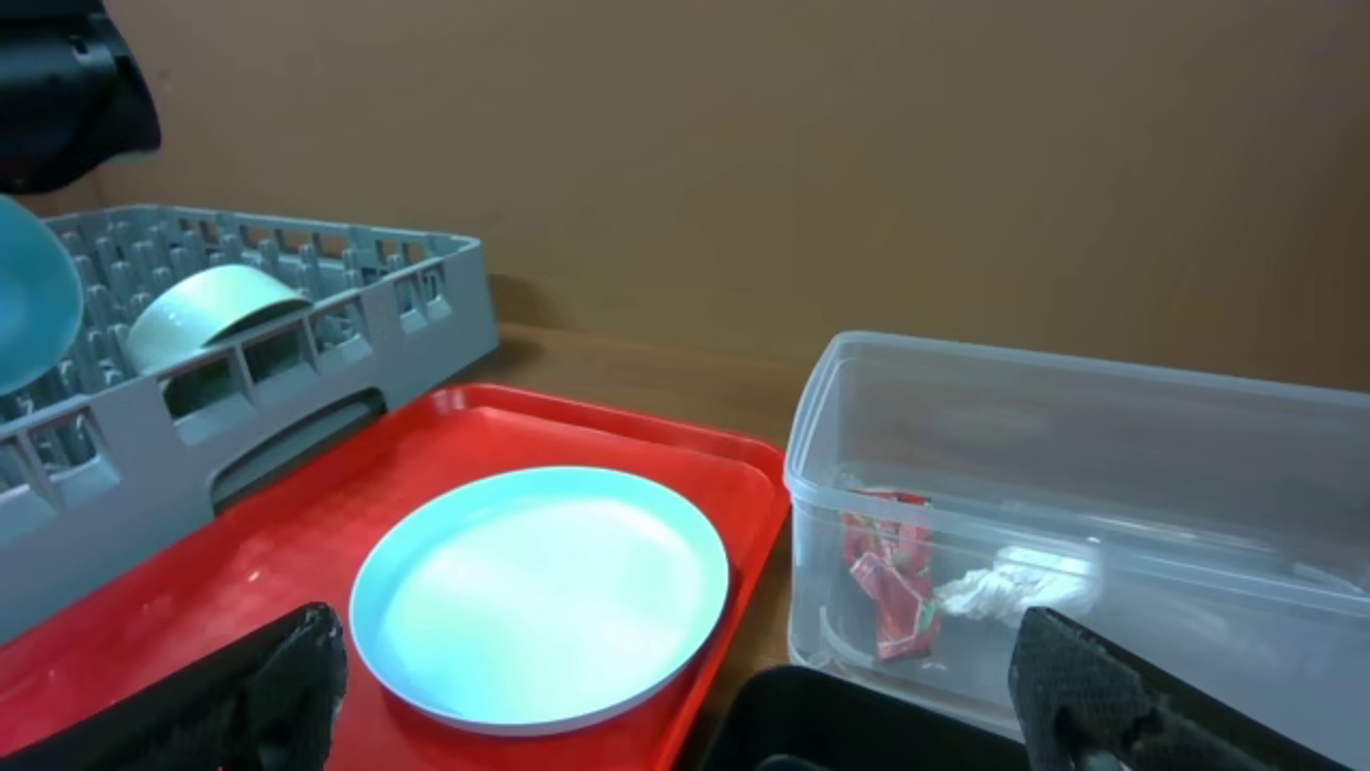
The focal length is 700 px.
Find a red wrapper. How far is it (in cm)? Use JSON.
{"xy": [887, 547], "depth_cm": 27.4}
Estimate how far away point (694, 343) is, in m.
0.663
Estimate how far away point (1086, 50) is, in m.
0.466
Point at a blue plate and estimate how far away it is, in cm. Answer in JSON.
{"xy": [39, 281], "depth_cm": 34.5}
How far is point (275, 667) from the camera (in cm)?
7.9
